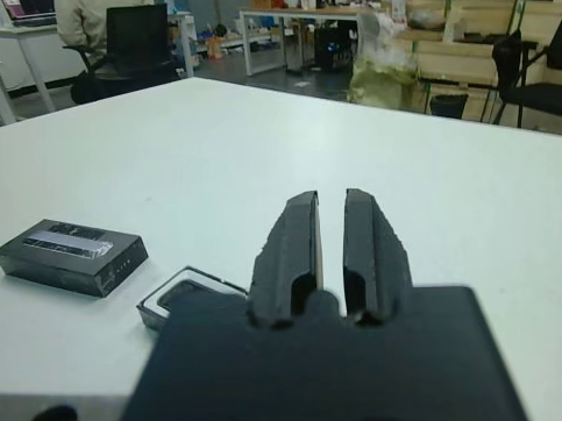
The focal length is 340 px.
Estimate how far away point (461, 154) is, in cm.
51.6
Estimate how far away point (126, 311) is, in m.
0.271
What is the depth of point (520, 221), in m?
0.371
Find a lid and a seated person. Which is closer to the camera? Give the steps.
Lid: pixel (70, 256), depth ≈ 28.7 cm
Seated person: pixel (87, 2), depth ≈ 165.8 cm
Comparison: 28.7 < 165.8
Answer: lid
